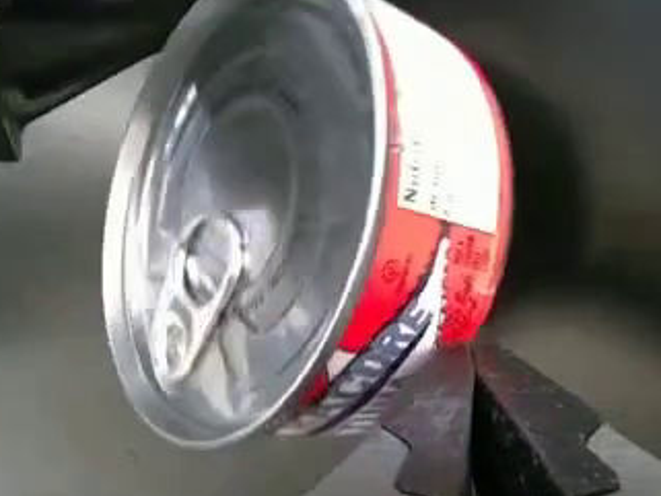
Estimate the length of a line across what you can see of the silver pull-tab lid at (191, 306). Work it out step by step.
Real span: about 3.6 cm
Endpoints: (163, 386), (225, 214)
Span in pixels = sqrt((225 - 163)^2 + (386 - 214)^2) = 183 px
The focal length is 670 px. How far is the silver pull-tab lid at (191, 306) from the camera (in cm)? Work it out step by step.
Distance from the camera = focal length * real span / span in pixels = 670 * 3.6 / 183 = 13.2 cm
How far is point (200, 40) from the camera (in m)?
0.13
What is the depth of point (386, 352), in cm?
10.6
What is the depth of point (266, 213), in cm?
12.2
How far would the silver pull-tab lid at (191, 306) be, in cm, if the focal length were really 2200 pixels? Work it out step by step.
Distance from the camera = focal length * real span / span in pixels = 2200 * 3.6 / 183 = 43.3 cm
